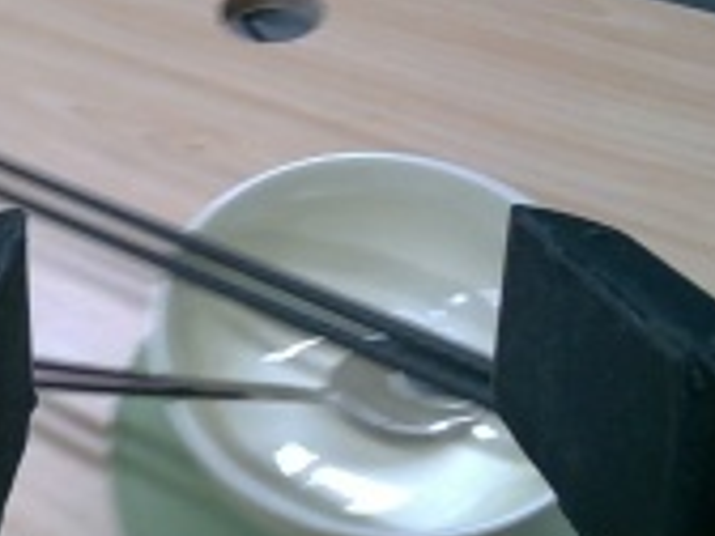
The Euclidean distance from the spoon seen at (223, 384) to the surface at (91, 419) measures 7.7 centimetres.
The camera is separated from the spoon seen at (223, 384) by 24.6 centimetres.
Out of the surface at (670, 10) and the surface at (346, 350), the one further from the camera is the surface at (670, 10).
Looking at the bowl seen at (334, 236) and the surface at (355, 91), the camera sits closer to the bowl seen at (334, 236).
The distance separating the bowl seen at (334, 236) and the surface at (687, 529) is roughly 22.1 centimetres.
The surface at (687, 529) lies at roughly 7.8 centimetres from the camera.
